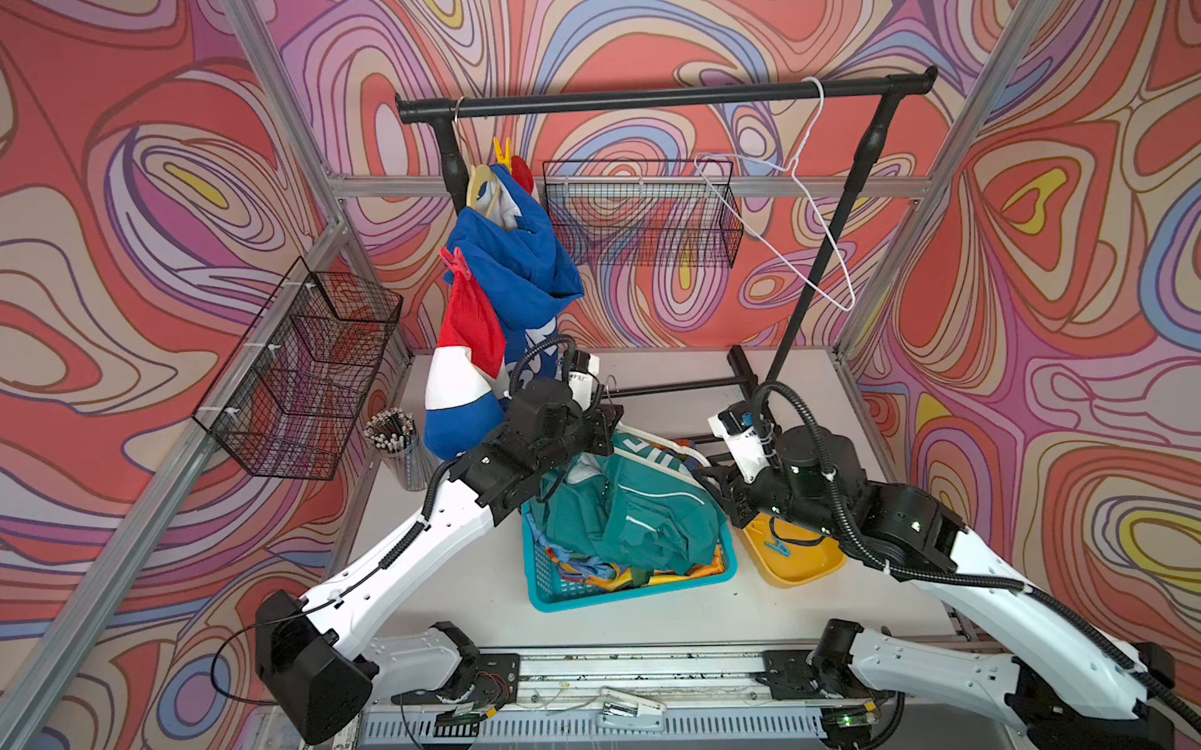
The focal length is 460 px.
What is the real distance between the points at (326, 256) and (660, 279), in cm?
70.5
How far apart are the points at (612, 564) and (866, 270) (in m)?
0.89
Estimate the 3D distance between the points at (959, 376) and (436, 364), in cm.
90.8
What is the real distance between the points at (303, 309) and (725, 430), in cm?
74.4
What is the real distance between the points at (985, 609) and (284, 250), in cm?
108.5
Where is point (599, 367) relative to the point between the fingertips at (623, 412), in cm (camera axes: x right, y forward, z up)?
-3.7, -7.1, 6.7
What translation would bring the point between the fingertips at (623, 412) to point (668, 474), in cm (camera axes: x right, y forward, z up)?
6.8, -2.7, -9.3
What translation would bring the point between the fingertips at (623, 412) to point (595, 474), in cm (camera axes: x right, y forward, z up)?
-4.5, 8.8, -11.4
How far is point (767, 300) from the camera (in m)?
1.15
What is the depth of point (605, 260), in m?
1.07
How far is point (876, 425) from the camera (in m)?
1.13
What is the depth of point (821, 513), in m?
0.48
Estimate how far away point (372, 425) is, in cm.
85.6
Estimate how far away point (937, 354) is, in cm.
91.3
